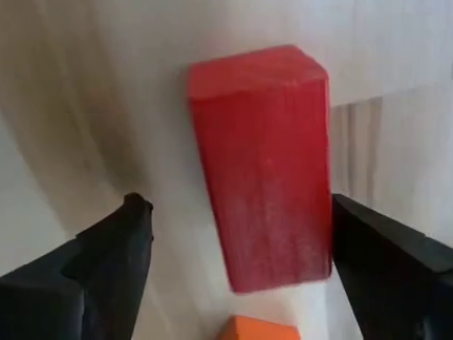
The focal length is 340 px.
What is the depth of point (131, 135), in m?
0.105
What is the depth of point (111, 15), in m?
0.089
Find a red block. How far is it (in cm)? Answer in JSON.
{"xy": [258, 89], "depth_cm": 7.2}
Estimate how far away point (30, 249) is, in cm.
12.5
